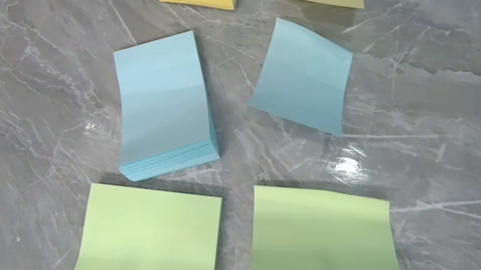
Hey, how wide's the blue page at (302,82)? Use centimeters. approx. 5.1 cm
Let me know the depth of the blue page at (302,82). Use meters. approx. 0.250 m
